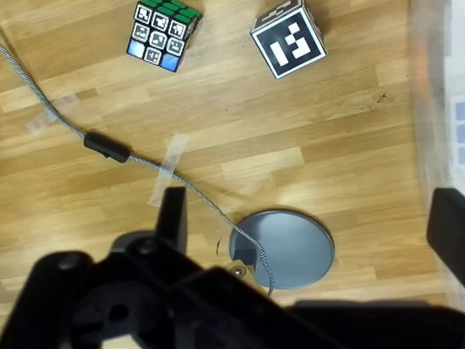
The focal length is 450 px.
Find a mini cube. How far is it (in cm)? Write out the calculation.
Position in the image: (284, 30)
Edges: (260, 51), (314, 23)
Span in the image = sqrt((314 - 260)^2 + (51 - 23)^2) = 61 px
Real span ≈ 5.7 cm
Distance = focal length * real span / span in the image = 450 * 5.7 / 61 = 42.0 cm
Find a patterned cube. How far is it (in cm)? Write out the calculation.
Position in the image: (166, 19)
Edges: (134, 18), (188, 42)
Span in the image = sqrt((188 - 134)^2 + (42 - 18)^2) = 59 px
Real span ≈ 5.7 cm
Distance = focal length * real span / span in the image = 450 * 5.7 / 59 = 43.5 cm
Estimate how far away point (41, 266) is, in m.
0.106
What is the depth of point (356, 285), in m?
0.653
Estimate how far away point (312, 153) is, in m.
0.550
